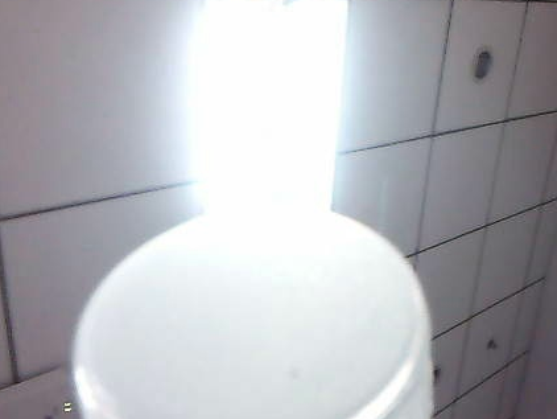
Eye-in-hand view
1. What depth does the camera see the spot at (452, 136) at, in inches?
109.0 inches
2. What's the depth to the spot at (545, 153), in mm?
3310 millimeters
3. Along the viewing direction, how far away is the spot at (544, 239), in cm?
357.5 centimeters
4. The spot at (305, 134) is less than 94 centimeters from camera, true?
No
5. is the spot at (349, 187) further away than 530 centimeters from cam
No
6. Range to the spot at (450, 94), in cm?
267.0 centimeters
